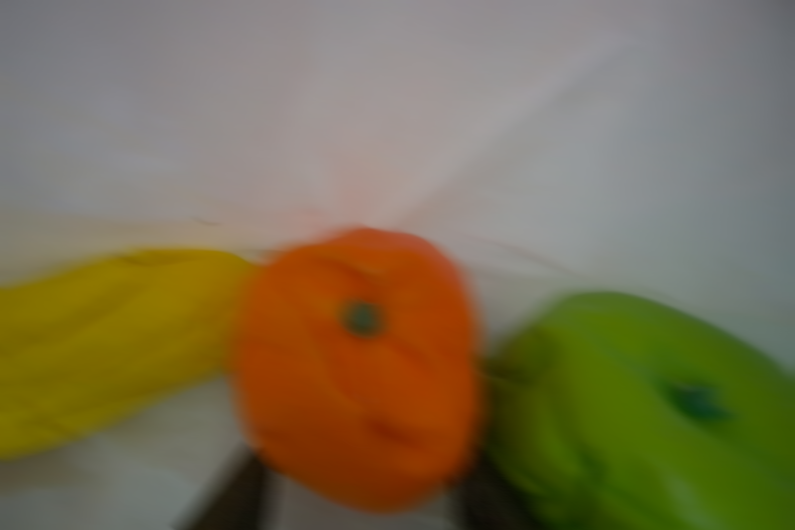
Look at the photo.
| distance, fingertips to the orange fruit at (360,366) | 0.040 meters |
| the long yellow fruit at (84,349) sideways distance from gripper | Left by 0.082 meters |
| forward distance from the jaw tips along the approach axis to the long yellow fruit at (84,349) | 0.010 meters |
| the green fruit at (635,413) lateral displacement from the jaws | Right by 0.059 meters |
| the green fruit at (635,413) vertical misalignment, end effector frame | Up by 0.036 meters |
